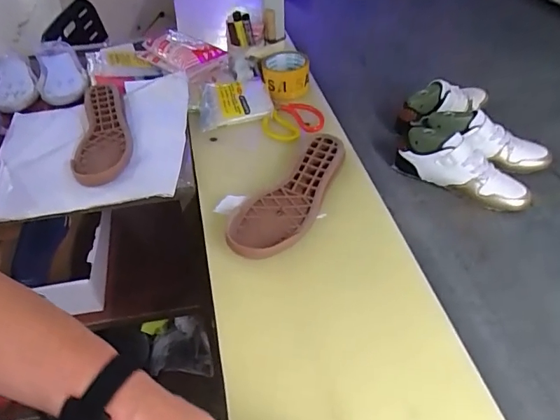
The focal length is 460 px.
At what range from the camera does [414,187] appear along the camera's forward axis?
2.676 feet

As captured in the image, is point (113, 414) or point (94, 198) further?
point (94, 198)

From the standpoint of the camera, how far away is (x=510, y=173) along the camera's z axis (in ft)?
2.674

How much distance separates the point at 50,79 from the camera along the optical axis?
0.930 metres

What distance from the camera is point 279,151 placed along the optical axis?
79.0 cm

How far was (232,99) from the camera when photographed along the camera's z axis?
84.2 cm

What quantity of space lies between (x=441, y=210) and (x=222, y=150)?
37.6 centimetres

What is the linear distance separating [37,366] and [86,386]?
37 millimetres

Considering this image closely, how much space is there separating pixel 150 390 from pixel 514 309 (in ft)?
1.600

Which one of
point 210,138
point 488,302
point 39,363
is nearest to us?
point 39,363

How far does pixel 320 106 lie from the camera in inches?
34.11

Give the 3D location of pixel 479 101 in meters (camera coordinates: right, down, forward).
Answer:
(0.385, -0.211, 0.927)

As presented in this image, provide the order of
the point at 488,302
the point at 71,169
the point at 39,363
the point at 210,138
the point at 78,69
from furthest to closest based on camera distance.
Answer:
the point at 78,69 > the point at 210,138 > the point at 71,169 > the point at 488,302 > the point at 39,363

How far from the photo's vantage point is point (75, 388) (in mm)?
315

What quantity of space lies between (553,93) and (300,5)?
81.0 cm

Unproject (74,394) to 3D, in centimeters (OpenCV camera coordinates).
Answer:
(-14.5, 13.0, 31.5)

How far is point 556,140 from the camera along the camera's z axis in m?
0.872

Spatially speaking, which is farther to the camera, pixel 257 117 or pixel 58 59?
pixel 58 59

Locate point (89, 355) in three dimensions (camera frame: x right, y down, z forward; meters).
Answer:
(-0.141, 0.108, 0.331)

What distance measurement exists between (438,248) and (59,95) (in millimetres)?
744

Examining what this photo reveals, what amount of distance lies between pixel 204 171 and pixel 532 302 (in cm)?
51.1

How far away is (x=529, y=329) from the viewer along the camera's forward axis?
60.3 centimetres

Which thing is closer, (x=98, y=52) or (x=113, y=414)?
(x=113, y=414)
